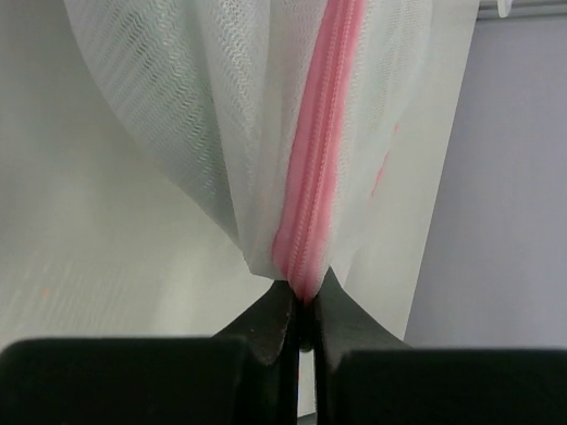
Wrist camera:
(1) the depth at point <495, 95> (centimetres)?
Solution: 73.6 cm
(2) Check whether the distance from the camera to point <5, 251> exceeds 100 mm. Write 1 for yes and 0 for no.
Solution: 1
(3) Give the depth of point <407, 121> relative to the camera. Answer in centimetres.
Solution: 51.3 cm
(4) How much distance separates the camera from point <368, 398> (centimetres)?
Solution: 3.2 cm
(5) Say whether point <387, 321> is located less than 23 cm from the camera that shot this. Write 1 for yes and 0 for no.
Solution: 0
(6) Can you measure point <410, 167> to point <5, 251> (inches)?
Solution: 18.9 in
